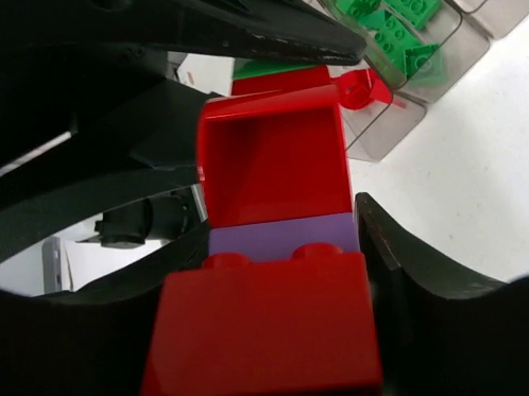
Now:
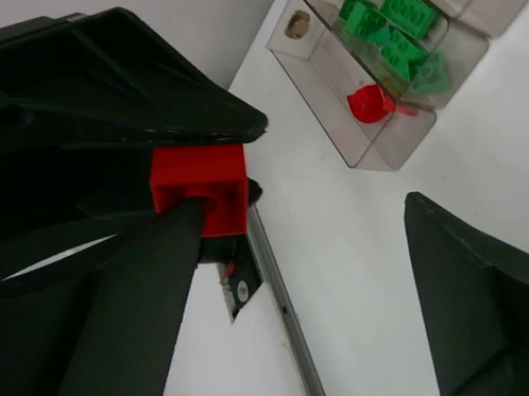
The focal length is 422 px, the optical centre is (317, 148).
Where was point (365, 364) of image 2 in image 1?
hidden
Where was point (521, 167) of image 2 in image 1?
[510, 172]
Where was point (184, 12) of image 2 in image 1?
out of view
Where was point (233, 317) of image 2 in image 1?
hidden
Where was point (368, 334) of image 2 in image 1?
hidden
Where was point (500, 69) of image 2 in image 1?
[499, 71]
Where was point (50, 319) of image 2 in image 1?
on the gripper
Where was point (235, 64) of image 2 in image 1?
hidden
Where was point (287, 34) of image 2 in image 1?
hidden
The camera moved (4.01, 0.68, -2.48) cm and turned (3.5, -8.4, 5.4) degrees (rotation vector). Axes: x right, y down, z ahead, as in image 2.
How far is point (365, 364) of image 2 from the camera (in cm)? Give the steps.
In image 1: hidden, so can't triangulate
Depth by eye ≈ 43.1 cm
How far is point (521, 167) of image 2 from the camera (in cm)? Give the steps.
In image 1: (510, 172)
Lens distortion: small
Corrected for the turn = (510, 172) rotated by (-3.5, 8.4, -5.4) degrees = (595, 178)
Parallax in x = 595 - 521 = 74 px
Pixels from centre = 595 - 317 = 278 px
Depth = (focal length · move right - pixels from centre · move ahead) / parallax = (422 · 4.01 - 278 · (-2.48)) / 74 = (1692.22 - (-689.44)) / 74 = 2381.66 / 74 = 32.2 cm
